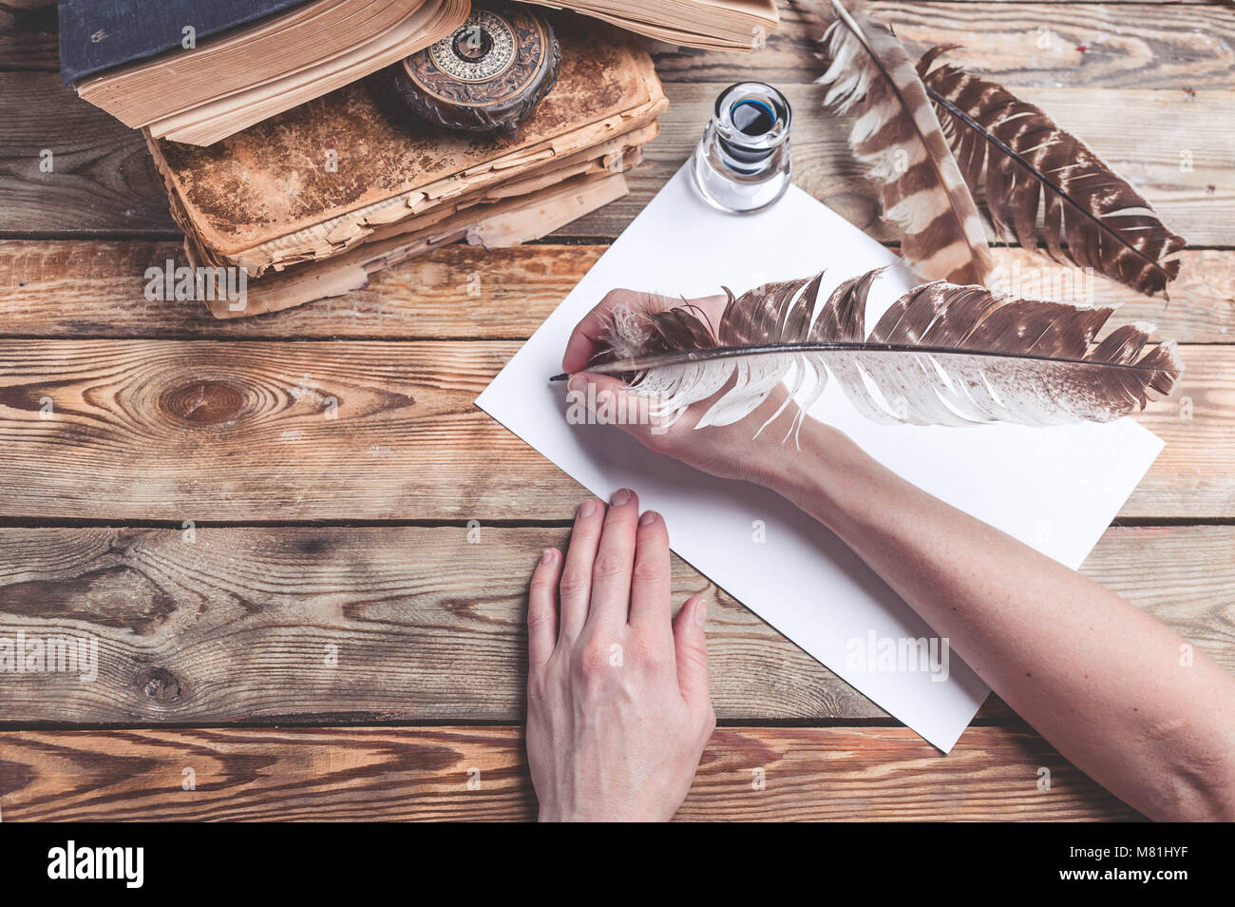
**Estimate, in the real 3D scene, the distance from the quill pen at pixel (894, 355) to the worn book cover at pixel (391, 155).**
Around 10.3 inches.

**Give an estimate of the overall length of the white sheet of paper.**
My estimate is 12.1 inches.

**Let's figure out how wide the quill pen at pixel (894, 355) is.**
roughly 2.7 inches

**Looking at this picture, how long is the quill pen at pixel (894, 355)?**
I'd guess 10.3 inches.

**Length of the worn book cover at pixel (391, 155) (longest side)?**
9.7 inches.

